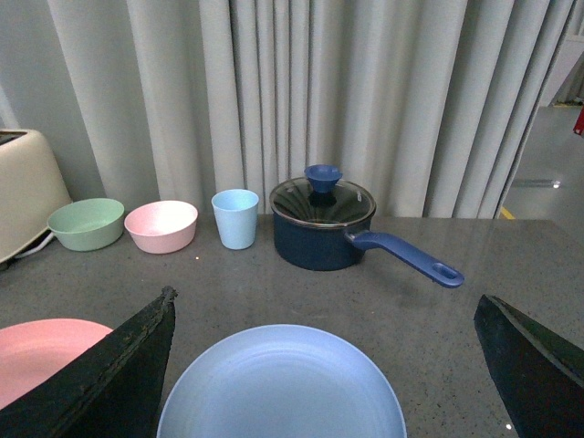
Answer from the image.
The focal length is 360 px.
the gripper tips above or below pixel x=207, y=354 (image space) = above
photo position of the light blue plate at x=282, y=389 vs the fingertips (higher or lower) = lower
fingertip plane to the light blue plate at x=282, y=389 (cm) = 17.0
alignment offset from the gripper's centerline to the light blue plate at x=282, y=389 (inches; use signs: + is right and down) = [-0.8, 10.9]
